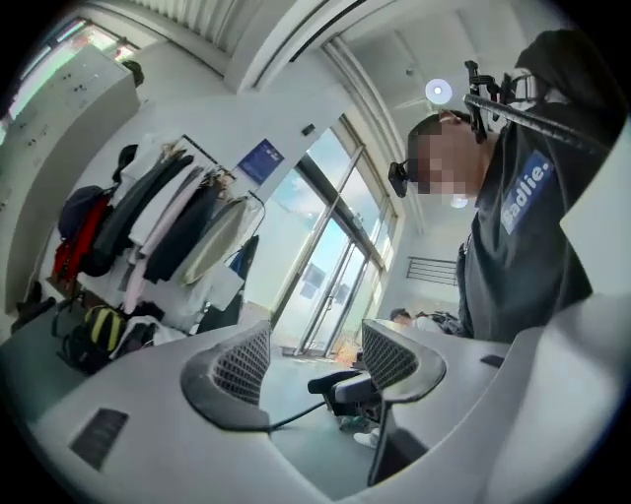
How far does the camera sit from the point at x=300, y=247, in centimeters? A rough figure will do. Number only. 213
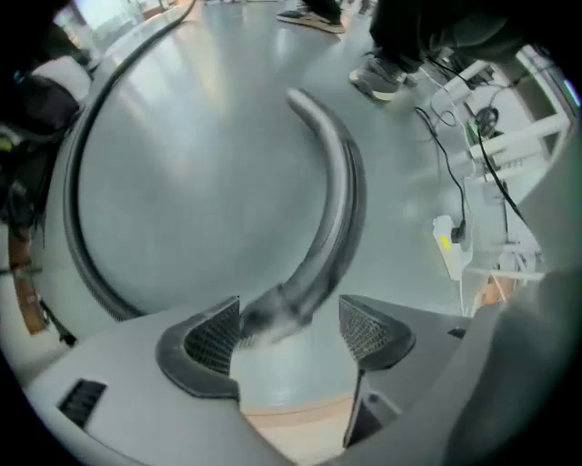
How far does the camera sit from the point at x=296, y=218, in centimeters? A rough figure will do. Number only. 18
